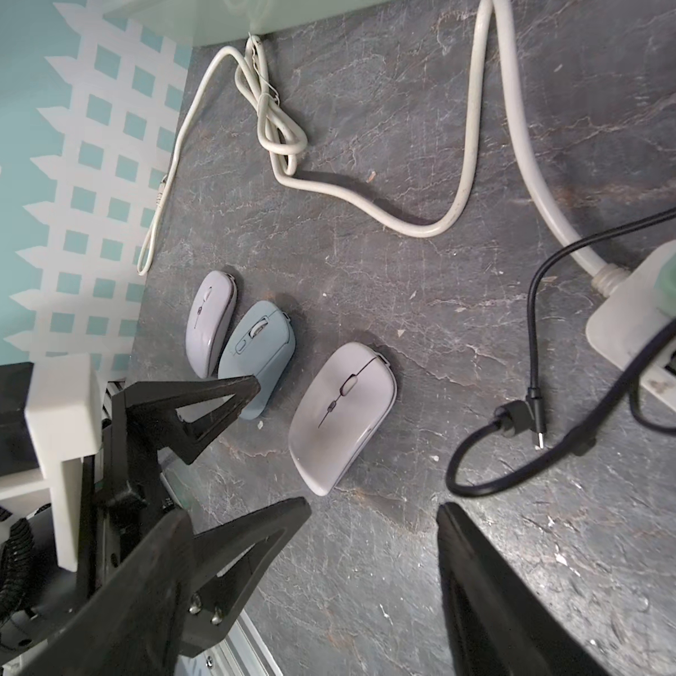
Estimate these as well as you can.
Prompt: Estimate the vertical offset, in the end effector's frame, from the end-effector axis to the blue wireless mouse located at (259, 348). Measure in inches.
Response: Down by 2.7 inches.

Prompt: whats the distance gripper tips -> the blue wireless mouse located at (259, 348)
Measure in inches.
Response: 9.0 inches.

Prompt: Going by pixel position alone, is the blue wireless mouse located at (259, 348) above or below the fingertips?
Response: Above.

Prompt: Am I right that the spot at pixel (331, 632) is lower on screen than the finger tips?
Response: Yes.

